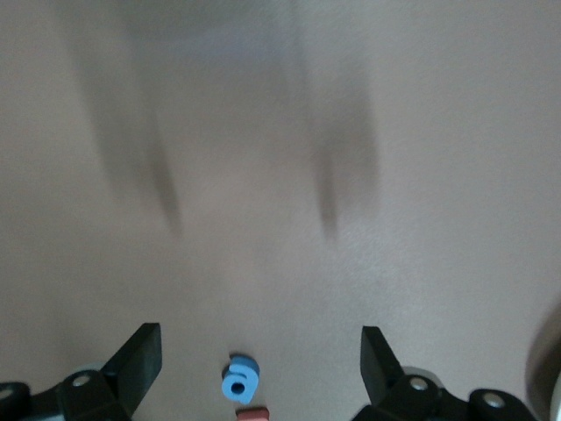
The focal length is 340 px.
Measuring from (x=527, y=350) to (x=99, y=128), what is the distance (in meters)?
0.30

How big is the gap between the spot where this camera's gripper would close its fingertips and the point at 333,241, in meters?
0.08

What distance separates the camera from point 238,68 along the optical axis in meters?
0.18

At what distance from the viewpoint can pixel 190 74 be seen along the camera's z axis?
0.605 feet

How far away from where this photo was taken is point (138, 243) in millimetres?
219

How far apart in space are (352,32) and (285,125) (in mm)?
58

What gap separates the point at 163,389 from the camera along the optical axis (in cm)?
25.6

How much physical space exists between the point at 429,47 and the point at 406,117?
1.41 inches

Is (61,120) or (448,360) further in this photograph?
(448,360)

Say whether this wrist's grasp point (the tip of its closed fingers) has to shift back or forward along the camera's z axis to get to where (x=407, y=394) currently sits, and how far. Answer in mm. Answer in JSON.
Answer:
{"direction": "back", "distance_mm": 65}

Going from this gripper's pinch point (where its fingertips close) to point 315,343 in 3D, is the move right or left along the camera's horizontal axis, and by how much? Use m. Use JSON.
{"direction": "right", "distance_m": 0.032}

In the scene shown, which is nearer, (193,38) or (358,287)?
(193,38)

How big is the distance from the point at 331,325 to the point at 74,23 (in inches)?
9.19

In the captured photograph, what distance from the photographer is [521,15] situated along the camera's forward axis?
0.544 ft

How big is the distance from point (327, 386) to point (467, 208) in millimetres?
156

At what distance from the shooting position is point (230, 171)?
0.20 meters

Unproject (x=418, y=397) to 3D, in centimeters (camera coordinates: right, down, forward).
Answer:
(3.9, 5.3, 9.8)

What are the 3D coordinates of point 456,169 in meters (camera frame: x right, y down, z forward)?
(0.098, -0.025, 0.191)

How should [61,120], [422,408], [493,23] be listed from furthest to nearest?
[61,120], [493,23], [422,408]

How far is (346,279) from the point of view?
216mm

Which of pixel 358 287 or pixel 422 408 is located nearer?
pixel 422 408

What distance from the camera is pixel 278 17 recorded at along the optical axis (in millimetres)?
173

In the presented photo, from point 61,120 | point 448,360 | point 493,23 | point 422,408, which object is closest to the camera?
point 422,408

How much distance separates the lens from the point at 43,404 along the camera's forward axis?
10.0cm

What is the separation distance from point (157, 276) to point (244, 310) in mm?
62

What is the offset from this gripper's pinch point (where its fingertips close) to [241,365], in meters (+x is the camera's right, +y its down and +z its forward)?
(-0.019, 0.043, 0.071)

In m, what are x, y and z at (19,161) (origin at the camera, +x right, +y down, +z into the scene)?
(-0.162, -0.032, 0.207)
